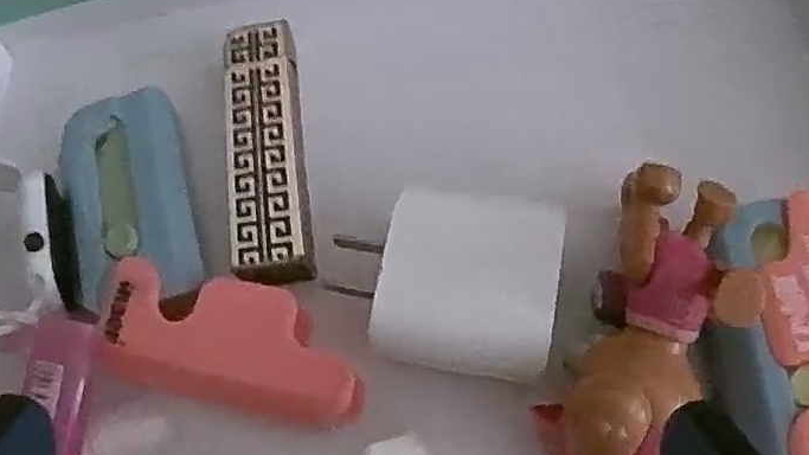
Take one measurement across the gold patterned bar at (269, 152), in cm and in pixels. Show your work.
Actual size ≈ 2.2 cm
Edge pixels: (226, 155), (303, 151)
Size in the image = √((303 - 226)² + (155 - 151)²) = 77 px
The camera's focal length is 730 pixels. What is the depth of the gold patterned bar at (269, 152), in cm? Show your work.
Distance from the camera = focal length · actual size / size in the image = 730 · 2.2 / 77 = 20.9 cm
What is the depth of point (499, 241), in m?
0.166
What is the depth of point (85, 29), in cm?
24.4
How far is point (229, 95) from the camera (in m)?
0.209
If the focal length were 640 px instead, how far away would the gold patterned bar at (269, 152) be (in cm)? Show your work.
Distance from the camera = focal length · actual size / size in the image = 640 · 2.2 / 77 = 18.3 cm
